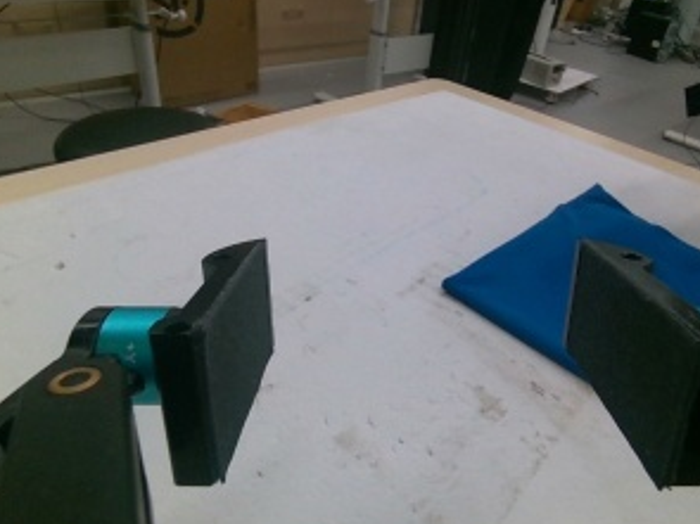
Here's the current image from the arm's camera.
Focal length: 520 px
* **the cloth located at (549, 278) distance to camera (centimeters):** 34.3
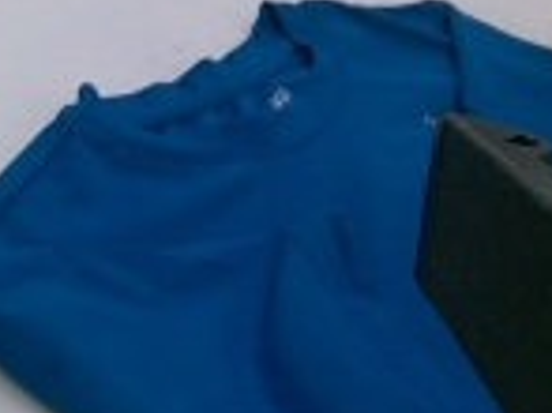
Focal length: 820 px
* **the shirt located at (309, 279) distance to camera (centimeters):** 24.2
